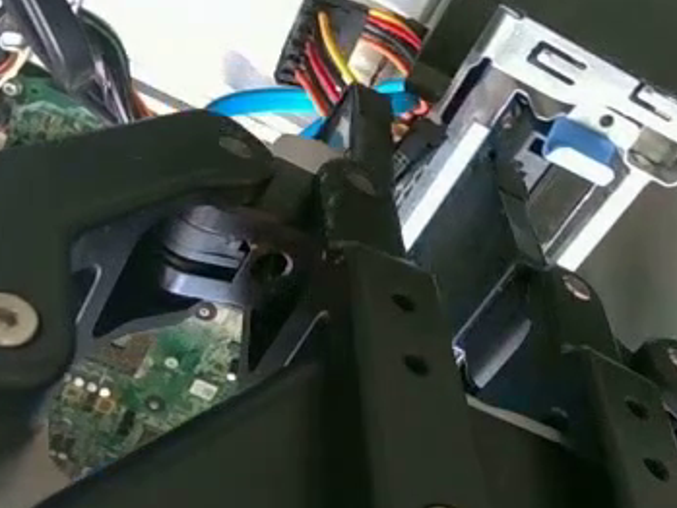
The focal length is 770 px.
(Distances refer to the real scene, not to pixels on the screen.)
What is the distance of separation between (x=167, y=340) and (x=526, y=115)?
0.271 m

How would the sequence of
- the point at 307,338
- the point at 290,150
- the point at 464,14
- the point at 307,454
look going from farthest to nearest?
the point at 464,14 → the point at 290,150 → the point at 307,338 → the point at 307,454

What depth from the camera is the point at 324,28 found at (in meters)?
0.177

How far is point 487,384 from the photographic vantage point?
4.90 inches

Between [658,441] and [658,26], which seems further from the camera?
[658,26]

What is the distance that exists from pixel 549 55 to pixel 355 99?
41 millimetres

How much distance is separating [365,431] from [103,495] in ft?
0.078

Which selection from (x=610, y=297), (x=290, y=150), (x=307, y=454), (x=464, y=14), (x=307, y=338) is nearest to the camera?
(x=307, y=454)

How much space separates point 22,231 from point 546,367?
0.236ft

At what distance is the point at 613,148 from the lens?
175 millimetres

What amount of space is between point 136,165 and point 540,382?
6.3 centimetres

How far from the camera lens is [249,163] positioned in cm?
11.3

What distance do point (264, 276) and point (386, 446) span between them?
4.6cm

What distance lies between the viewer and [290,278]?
0.113 meters

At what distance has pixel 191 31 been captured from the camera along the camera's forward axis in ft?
1.084

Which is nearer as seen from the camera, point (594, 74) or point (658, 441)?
point (658, 441)

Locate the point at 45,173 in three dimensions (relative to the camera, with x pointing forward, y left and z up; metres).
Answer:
(0.091, 0.034, 0.010)

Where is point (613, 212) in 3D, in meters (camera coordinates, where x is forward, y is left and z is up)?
(0.190, -0.069, 0.010)

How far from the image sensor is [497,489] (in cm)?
8.5

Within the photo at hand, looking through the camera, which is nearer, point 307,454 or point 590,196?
point 307,454

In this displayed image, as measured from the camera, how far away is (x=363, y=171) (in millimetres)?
126

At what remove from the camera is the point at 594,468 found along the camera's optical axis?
0.088 metres

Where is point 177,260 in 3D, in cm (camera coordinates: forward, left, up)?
(10.8, 2.2, -0.1)
